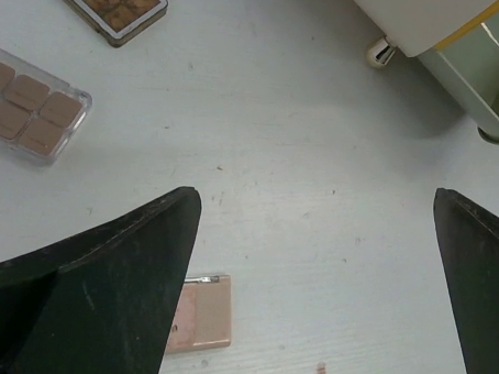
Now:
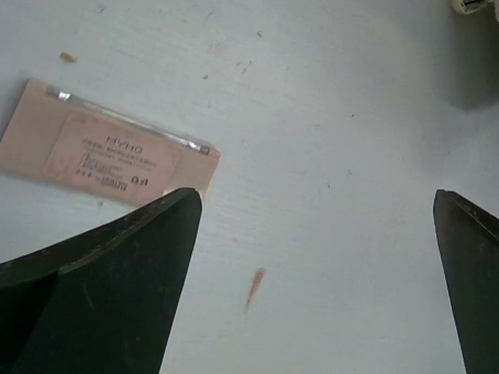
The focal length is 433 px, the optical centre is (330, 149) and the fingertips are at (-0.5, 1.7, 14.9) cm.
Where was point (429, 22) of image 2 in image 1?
[358, 87]
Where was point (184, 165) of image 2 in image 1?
[201, 299]
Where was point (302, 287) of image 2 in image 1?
[371, 365]
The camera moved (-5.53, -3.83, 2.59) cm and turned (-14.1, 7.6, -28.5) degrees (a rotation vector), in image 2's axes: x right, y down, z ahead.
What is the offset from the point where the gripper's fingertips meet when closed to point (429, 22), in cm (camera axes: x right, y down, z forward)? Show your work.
Match in image 1: (358, 87)
Lens distortion: small
With the camera's turn undone = (358, 87) rotated by (14.1, -7.6, 28.5) degrees = (357, -15)
Disparity in x = 357 - 429 = -72 px
Pixels from centre = 357 - 330 = 27 px
Depth = (focal length * move right - pixels from centre * move ahead) / disparity = (433 * (-5.53) - 27 * 2.59) / (-72) = (-2394.49 - 69.93) / (-72) = -2464.42 / (-72) = 34.2 cm
Right of the camera = (x - centre x) * depth / focal length = (429 - 330) * 34.2 / 433 = 7.8 cm
Down from the camera = (y - centre y) * depth / focal length = (22 - 149) * 34.2 / 433 = -10.0 cm
From the fingertips = (right, down, depth) - fingertips = (7.8, -10.0, 34.2) - (-0.5, 1.7, 14.9) = (8.3, -11.7, 19.3) cm
Would the fingertips close on that exact spot? no
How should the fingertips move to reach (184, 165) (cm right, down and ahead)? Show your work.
Match in image 1: (201, 299)
Lens distortion: small
With the camera's turn undone = (201, 299) rotated by (14.1, -7.6, 28.5) degrees = (111, 102)
Disparity in x = 111 - 184 = -73 px
Pixels from centre = 111 - 330 = -219 px
Depth = (focal length * move right - pixels from centre * move ahead) / disparity = (433 * (-5.53) - (-219) * 2.59) / (-73) = (-2394.49 - (-567.21)) / (-73) = -1827.28 / (-73) = 25.0 cm
Right of the camera = (x - centre x) * depth / focal length = (184 - 330) * 25.0 / 433 = -8.4 cm
Down from the camera = (y - centre y) * depth / focal length = (165 - 149) * 25.0 / 433 = 0.9 cm
From the fingertips = (right, down, depth) - fingertips = (-8.4, 0.9, 25.0) - (-0.5, 1.7, 14.9) = (-7.9, -0.8, 10.1) cm
Would the fingertips close on that exact spot? no
